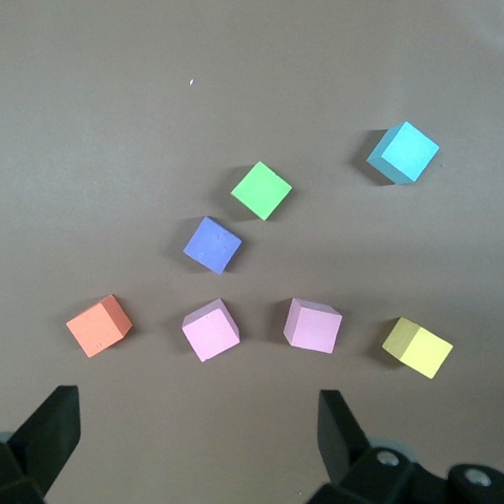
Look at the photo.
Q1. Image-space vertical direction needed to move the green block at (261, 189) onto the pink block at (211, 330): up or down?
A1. down

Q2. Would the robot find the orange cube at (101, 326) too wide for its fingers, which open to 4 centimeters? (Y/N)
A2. Y

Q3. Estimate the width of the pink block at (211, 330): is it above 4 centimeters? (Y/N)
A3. Y

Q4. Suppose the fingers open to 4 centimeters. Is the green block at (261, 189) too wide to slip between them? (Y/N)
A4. Y

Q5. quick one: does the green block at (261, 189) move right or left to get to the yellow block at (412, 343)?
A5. right

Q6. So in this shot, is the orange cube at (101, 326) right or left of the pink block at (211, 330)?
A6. left

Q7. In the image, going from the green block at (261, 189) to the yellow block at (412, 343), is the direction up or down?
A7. down

